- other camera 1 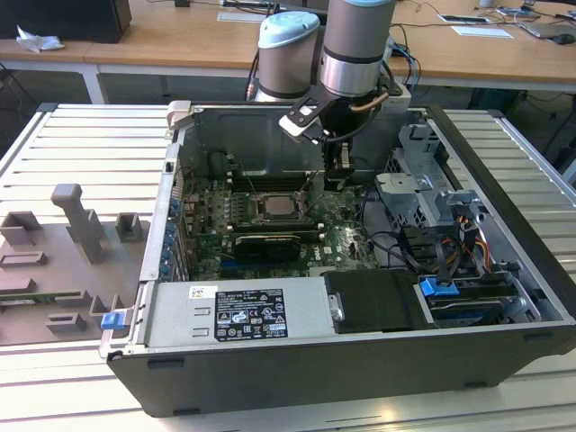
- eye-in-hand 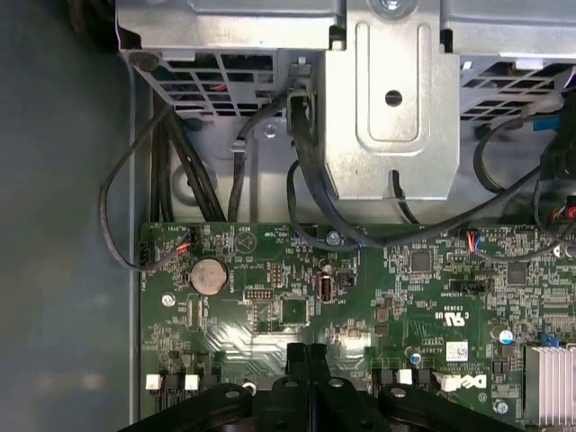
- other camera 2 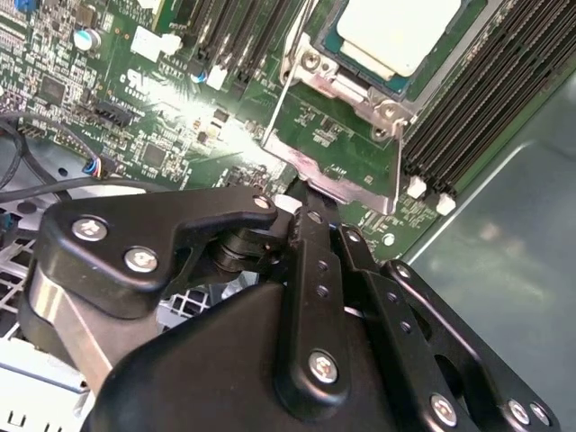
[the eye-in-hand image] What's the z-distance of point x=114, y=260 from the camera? Approx. 17.8 centimeters
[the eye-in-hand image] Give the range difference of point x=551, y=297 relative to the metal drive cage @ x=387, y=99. Approx. 8.4 centimeters
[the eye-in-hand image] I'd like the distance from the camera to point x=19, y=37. Approx. 11.1 centimeters
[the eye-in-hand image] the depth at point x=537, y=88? Approx. 16.1 centimeters
